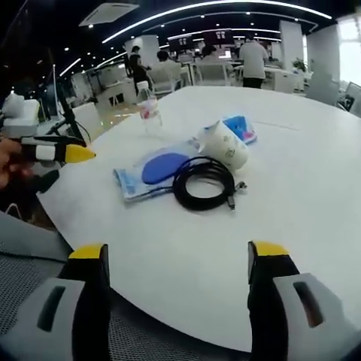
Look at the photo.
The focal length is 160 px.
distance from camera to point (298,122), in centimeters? About 43.6 centimeters from the camera.
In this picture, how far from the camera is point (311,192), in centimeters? 22.5 centimeters, roughly.
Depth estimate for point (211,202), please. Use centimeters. 24.5 centimeters from the camera.
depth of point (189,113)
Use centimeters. Point (189,113) sits about 59.7 centimeters away.
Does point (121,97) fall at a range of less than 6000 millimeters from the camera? yes
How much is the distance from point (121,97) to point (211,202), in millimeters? Roughly 5147 millimeters in a straight line.
